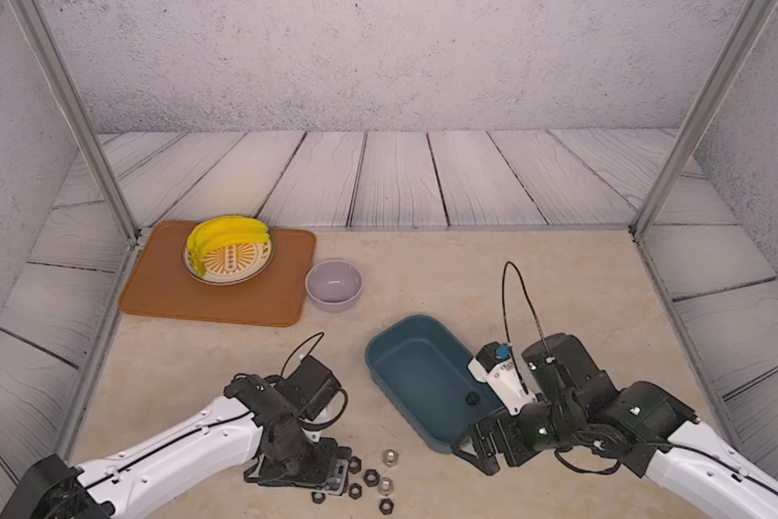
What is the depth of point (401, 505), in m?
0.843
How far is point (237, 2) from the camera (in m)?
0.893
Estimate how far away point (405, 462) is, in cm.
88.7
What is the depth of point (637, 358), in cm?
101.9
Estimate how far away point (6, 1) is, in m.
0.849
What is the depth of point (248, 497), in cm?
85.5
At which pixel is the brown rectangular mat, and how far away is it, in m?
(161, 287), 1.130 m
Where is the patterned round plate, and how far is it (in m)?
(240, 262), 1.160 m
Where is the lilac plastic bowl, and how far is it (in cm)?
(334, 285), 109.0 cm
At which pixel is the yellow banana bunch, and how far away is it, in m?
(218, 231), 1.158 m
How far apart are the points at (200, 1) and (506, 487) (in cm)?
93.6
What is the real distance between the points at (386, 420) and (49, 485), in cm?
59.2
